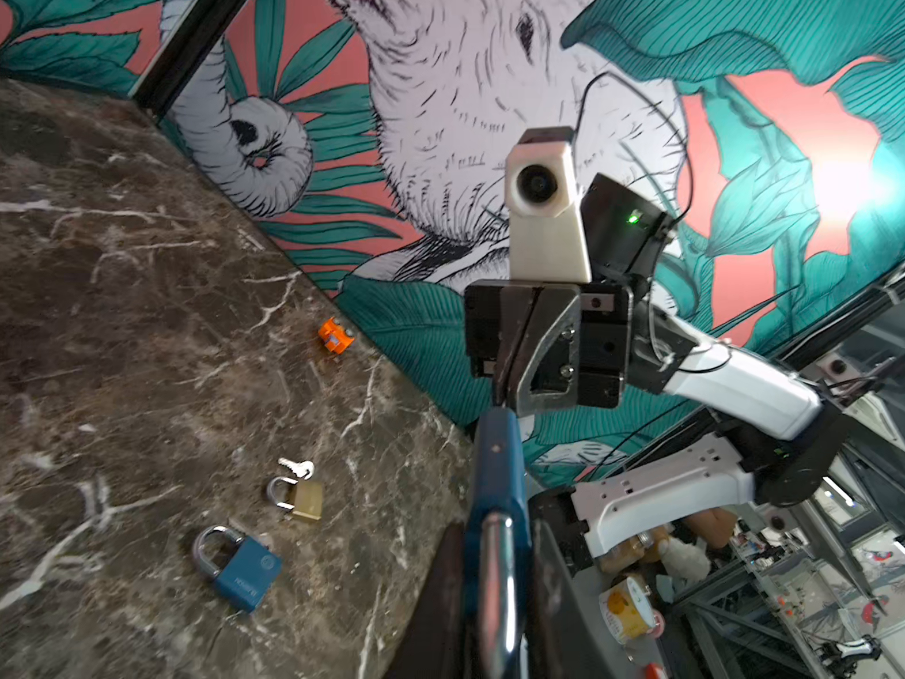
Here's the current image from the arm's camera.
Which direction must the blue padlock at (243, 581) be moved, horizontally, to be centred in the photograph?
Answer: right
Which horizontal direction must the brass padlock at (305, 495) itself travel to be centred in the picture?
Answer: right
